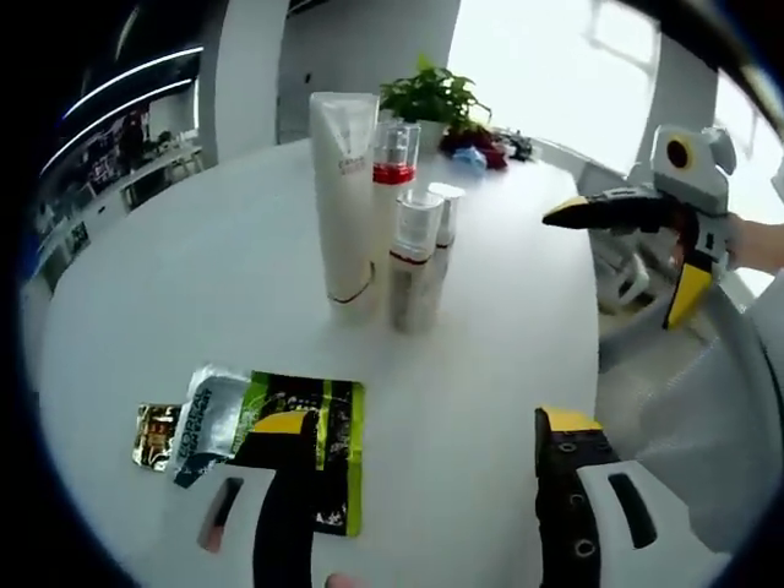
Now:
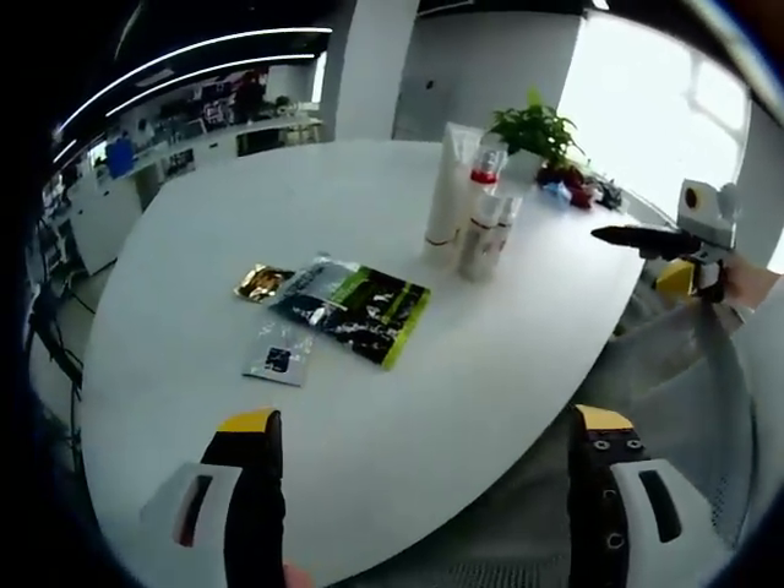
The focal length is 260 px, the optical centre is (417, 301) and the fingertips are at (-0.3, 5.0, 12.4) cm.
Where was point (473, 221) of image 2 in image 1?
[396, 255]
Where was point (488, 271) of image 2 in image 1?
[430, 314]
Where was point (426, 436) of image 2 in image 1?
out of view
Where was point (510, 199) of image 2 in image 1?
[447, 202]
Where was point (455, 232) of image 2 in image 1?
[369, 268]
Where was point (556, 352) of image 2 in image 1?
[547, 384]
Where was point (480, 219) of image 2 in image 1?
[408, 252]
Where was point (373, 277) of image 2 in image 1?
[275, 386]
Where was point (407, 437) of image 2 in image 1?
out of view
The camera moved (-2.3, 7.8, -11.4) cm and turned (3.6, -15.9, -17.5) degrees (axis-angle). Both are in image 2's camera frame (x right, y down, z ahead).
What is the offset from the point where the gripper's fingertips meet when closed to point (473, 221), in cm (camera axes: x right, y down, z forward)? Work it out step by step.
In image 1: (396, 255)
Lens distortion: too large to triangulate
Depth ≈ 29.0 cm
Right of the camera ≈ 6.5 cm
Down from the camera ≈ -9.5 cm
Offset = (right, down, depth) − fingertips = (6.5, -9.5, 29.0) − (-0.3, 5.0, 12.4) = (6.8, -14.5, 16.6) cm
Between the fingers? no
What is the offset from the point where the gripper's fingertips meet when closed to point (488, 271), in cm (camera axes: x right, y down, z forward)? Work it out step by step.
In image 1: (430, 314)
Lens distortion: small
Corrected for the turn = (430, 314) rotated by (-3.6, 15.9, 17.5) degrees = (497, 346)
Shift in y = 346 − 271 = 75 px
Pixels from centre = 346 − 301 = 45 px
Depth = (focal length × move down − pixels from centre × move ahead) ÷ shift = (260 × 7.8 − 45 × (-11.4)) ÷ 75 = (2028 − (-513)) ÷ 75 = 2541 ÷ 75 = 33.9 cm
Right of the camera ≈ 9.4 cm
Down from the camera ≈ -4.1 cm
Offset = (right, down, depth) − fingertips = (9.4, -4.1, 33.9) − (-0.3, 5.0, 12.4) = (9.7, -9.1, 21.5) cm
Between the fingers? no
